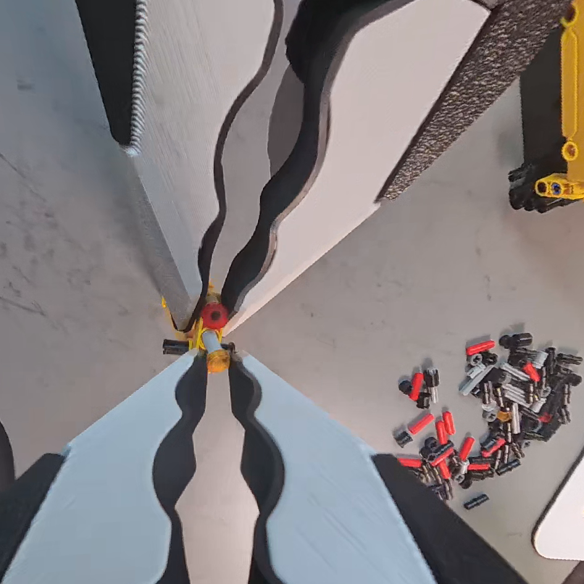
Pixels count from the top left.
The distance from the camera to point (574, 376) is 33 cm.
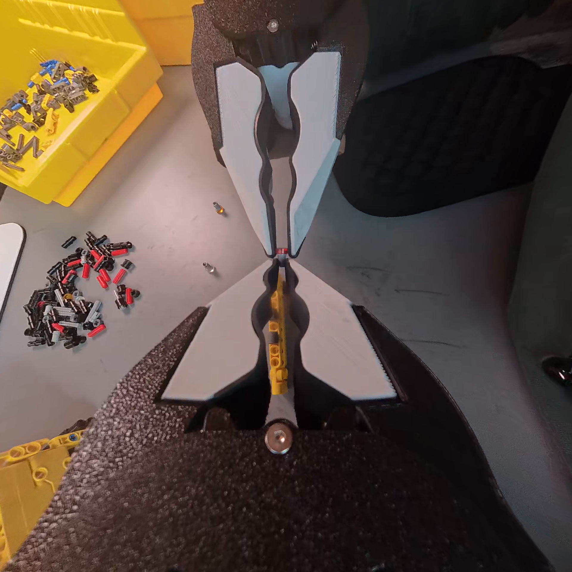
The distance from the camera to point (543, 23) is 22 cm.
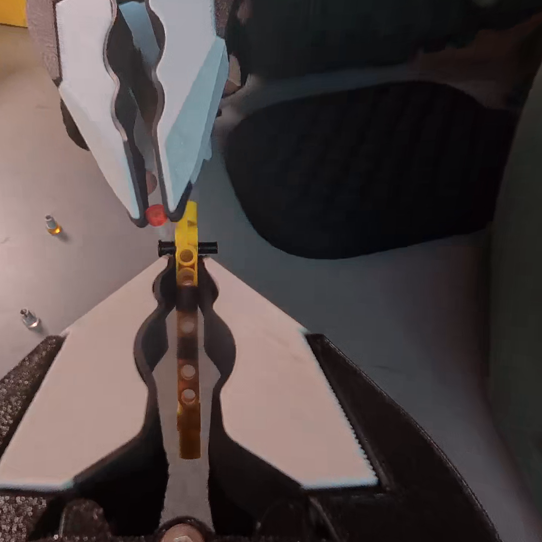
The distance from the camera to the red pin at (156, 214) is 13 cm.
